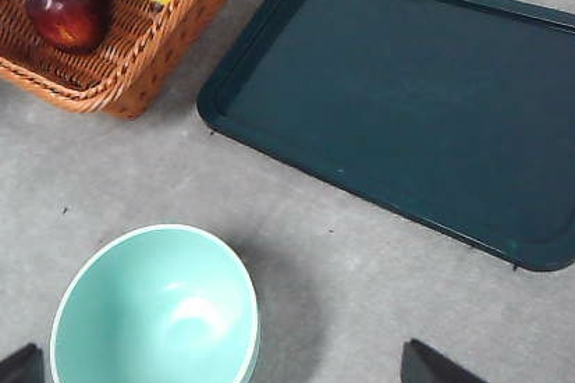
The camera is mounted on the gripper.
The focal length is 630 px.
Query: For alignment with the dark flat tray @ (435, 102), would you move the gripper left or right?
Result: Relative to the gripper, the dark flat tray @ (435, 102) is on the right.
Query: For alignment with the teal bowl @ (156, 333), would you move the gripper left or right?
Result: Relative to the gripper, the teal bowl @ (156, 333) is on the left.
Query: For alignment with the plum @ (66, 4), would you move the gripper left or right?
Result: Relative to the gripper, the plum @ (66, 4) is on the left.
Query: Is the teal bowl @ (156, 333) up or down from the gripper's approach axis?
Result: In the gripper's frame, pointing straight at the teal bowl @ (156, 333) requires the gripper to move down.
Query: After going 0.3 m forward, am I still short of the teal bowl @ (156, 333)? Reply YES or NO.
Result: NO
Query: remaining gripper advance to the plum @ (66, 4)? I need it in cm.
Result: For the fingertips to be even with the plum @ (66, 4), the arm must advance 39.8 cm.
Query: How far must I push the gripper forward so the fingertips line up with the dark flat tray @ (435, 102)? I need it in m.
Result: In the gripper's forward direction, the gap from the tips to the dark flat tray @ (435, 102) measures 0.291 m.
